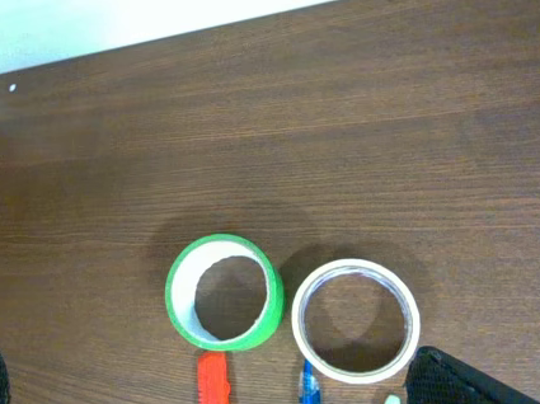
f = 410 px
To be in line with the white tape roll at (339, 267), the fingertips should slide 10.2 centimetres to the right.
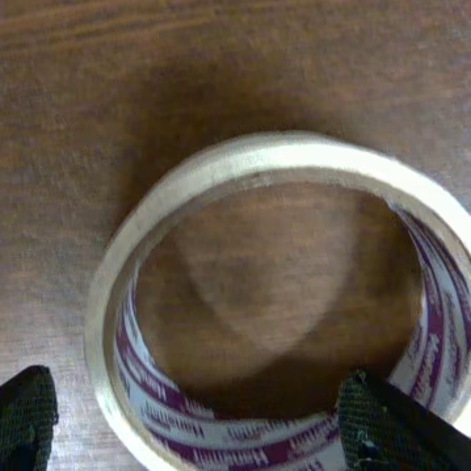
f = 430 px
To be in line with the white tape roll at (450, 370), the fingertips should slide 5.7 centimetres to the right.
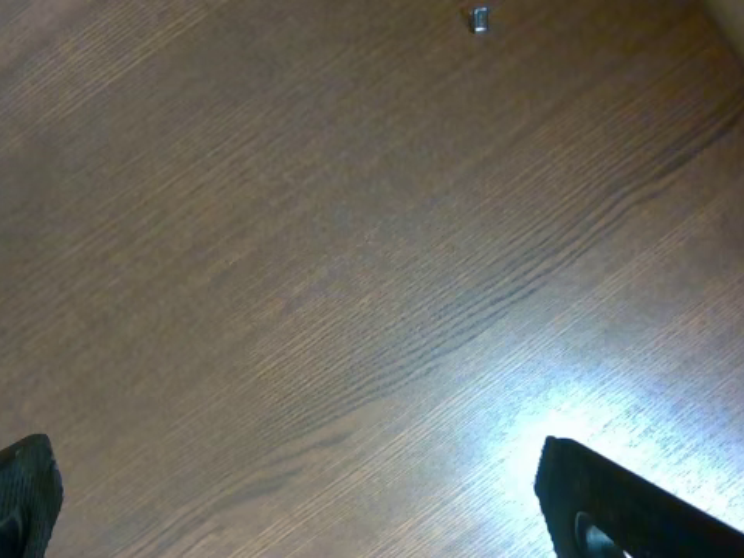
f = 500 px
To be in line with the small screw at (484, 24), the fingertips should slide 11.8 centimetres to the right.
